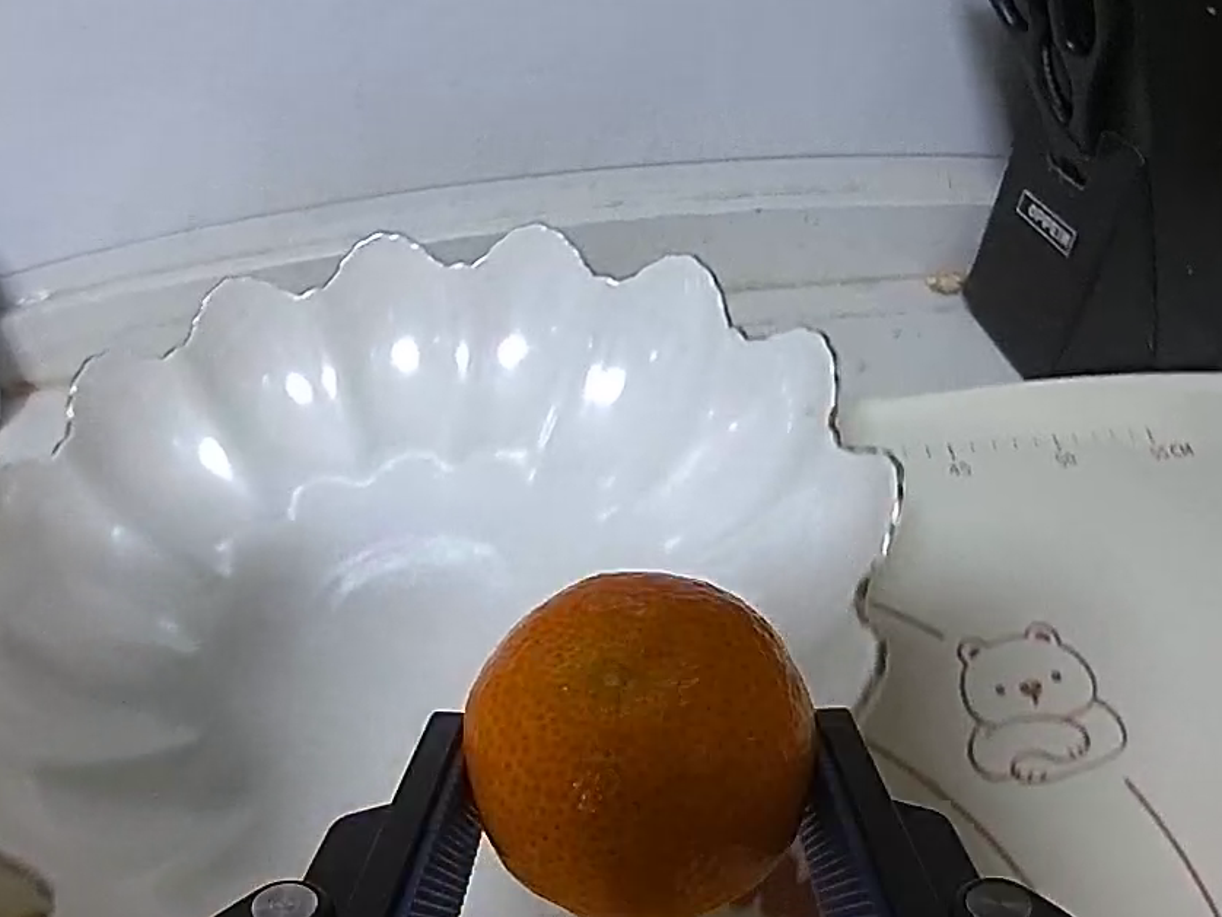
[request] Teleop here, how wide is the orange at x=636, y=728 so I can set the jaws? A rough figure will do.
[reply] about 40 millimetres
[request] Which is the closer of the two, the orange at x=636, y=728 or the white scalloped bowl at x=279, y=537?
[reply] the orange
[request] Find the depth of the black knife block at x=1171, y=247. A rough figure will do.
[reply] about 309 millimetres
